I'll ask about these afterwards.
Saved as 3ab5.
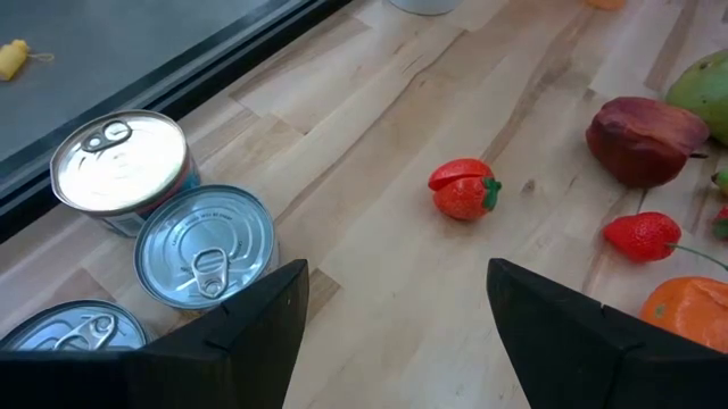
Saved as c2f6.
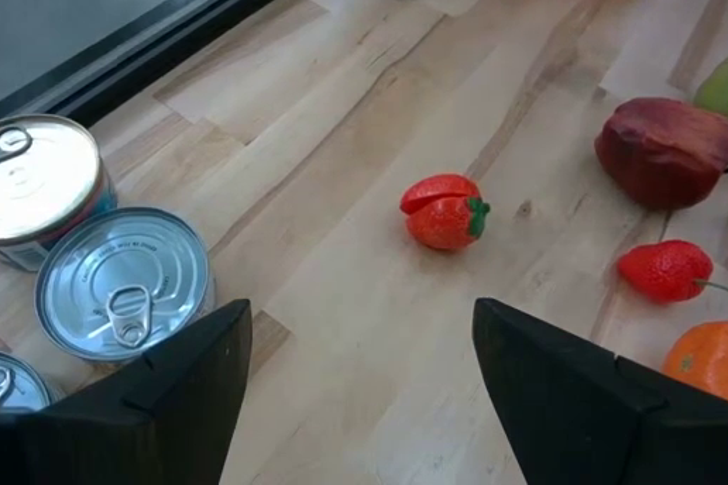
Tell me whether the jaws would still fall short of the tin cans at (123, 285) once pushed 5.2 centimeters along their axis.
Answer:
Yes.
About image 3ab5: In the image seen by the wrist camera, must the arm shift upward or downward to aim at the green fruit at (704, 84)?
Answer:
Up.
